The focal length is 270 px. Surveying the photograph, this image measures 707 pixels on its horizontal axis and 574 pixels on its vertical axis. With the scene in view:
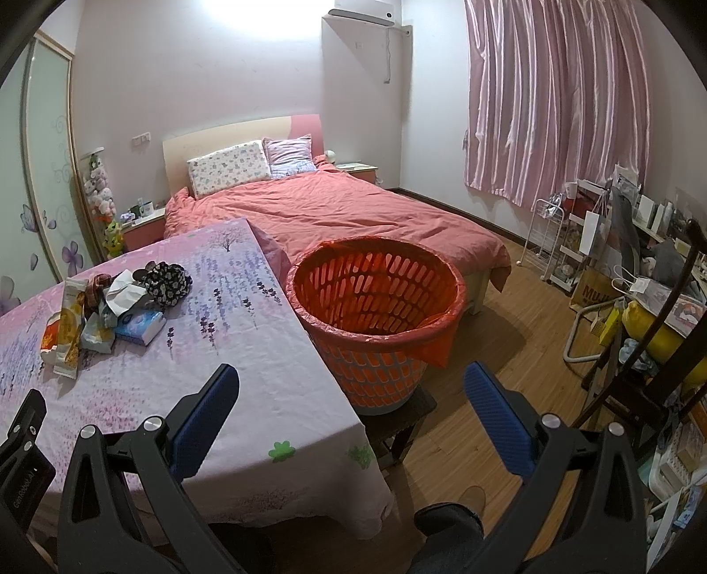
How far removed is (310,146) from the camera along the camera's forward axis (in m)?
2.26

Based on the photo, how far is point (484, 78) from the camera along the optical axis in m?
1.67

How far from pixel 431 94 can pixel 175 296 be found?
120.59 inches

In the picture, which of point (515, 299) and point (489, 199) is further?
point (489, 199)

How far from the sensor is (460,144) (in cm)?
228.8

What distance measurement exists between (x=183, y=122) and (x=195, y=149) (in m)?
0.31

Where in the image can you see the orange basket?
[376,305]

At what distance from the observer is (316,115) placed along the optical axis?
2213mm

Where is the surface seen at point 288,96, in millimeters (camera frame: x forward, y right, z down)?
(2018, -601, -1770)

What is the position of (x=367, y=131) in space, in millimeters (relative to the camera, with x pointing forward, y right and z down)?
(2637, 150, -1706)

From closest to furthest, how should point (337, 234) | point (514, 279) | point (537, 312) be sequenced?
point (337, 234), point (537, 312), point (514, 279)

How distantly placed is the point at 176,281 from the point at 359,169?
2.39m

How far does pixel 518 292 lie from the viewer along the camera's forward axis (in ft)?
4.98

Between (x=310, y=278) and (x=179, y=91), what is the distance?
7.700ft

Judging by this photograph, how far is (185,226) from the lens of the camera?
1305mm

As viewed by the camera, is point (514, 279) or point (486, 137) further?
point (486, 137)

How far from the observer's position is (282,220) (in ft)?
4.32

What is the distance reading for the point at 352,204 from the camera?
57.65 inches
